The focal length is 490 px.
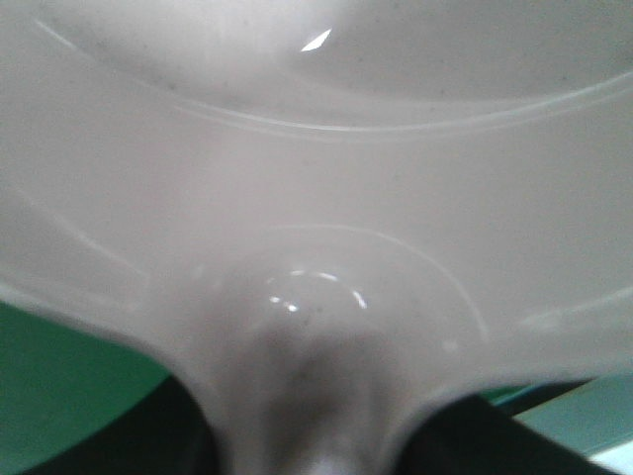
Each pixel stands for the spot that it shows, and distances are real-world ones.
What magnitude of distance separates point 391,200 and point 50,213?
0.231 ft

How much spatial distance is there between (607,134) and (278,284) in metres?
0.078

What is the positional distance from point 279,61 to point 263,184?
0.029 m

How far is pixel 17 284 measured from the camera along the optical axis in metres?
0.122

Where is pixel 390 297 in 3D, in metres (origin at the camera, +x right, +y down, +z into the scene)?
(0.018, 0.016, 0.097)

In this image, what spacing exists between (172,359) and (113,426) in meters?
0.040

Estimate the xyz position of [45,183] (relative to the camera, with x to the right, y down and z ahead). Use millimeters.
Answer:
(-51, -7, 98)

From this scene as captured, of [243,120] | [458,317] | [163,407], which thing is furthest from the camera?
[243,120]

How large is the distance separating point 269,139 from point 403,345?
0.056m

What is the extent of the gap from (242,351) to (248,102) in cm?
5.8

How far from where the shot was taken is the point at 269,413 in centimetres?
8.5

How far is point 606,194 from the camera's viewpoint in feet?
0.331

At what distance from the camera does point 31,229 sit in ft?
0.312

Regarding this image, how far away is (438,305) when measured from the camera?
0.316ft

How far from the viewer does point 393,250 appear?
0.339 ft

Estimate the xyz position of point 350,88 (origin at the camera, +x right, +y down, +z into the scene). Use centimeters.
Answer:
(1.2, -3.0, 11.4)

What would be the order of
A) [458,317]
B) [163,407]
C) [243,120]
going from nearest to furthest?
[163,407]
[458,317]
[243,120]

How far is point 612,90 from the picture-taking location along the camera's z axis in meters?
0.106

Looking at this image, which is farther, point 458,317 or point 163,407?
point 458,317

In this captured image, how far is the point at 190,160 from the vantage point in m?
0.111

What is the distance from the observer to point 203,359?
93mm

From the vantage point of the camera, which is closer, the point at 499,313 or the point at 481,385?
the point at 499,313

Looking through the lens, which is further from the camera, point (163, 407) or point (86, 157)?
point (86, 157)
